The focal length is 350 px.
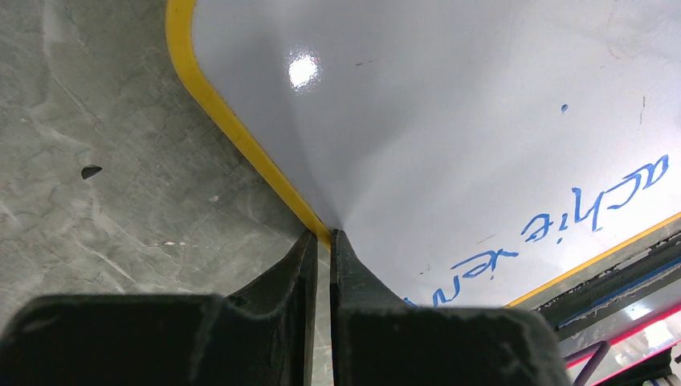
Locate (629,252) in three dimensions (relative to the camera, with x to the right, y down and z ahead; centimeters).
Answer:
(24.1, 4.8, 28.5)

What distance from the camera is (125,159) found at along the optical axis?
105mm

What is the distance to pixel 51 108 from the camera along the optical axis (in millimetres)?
90

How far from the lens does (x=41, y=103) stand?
0.09m

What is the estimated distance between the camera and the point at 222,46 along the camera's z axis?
0.09m

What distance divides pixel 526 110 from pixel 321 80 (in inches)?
3.43

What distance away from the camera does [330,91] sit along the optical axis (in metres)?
0.11

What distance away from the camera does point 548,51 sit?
0.12m

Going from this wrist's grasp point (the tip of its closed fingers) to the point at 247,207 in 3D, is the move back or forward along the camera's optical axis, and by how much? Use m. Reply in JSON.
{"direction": "back", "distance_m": 0.018}

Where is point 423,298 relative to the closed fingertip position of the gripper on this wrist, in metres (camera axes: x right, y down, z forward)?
(0.058, 0.046, 0.064)

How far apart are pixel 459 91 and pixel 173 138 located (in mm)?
97

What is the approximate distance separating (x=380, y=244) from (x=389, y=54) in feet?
0.29

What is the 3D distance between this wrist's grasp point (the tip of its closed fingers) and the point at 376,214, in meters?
0.02

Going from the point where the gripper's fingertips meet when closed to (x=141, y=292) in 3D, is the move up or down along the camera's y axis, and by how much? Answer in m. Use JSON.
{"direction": "down", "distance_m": 0.023}

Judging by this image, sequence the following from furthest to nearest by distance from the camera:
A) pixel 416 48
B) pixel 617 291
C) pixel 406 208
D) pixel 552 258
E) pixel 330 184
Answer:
pixel 617 291, pixel 552 258, pixel 406 208, pixel 330 184, pixel 416 48

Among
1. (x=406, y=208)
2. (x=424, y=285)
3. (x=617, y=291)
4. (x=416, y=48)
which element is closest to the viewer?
(x=416, y=48)

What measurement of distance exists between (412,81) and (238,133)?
5.9 centimetres

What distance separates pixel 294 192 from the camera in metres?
0.13

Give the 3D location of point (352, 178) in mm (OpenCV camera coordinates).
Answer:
(5, -7, 134)

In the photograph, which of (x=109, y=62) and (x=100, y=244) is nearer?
(x=109, y=62)

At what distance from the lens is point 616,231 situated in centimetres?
23.7

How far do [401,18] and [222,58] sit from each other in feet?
0.17

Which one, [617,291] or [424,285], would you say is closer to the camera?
[424,285]

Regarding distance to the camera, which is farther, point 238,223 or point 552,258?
point 552,258

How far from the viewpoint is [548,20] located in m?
0.12

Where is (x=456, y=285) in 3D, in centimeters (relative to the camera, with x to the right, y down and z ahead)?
(7.3, 5.6, 21.6)

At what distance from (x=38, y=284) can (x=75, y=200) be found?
0.04 metres
